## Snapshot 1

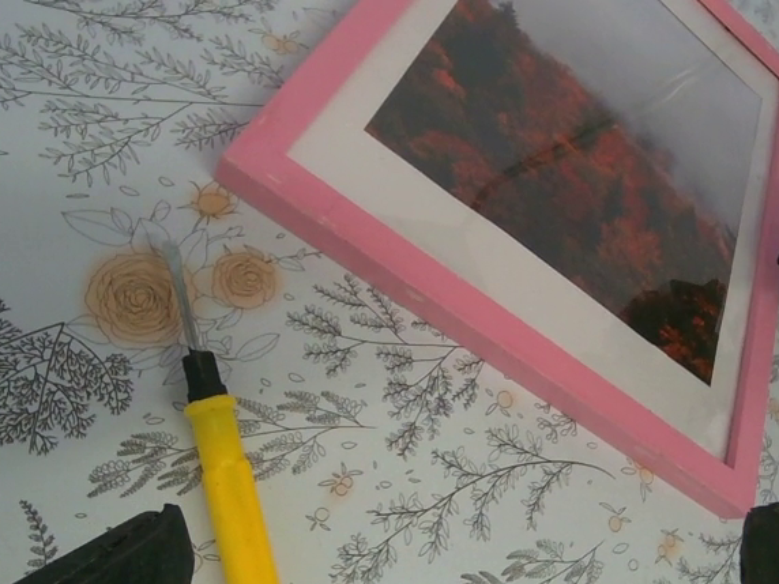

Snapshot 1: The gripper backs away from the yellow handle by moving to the right.
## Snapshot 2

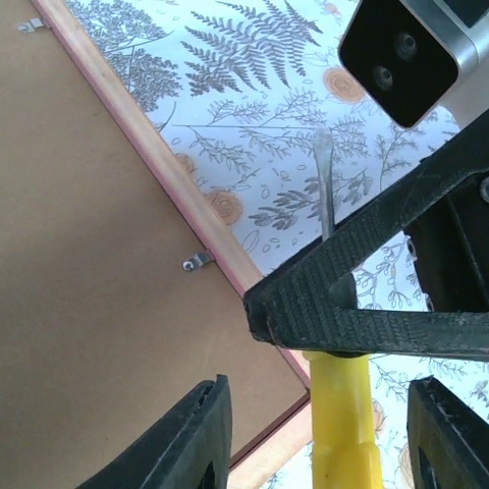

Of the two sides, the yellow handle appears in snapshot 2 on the right.
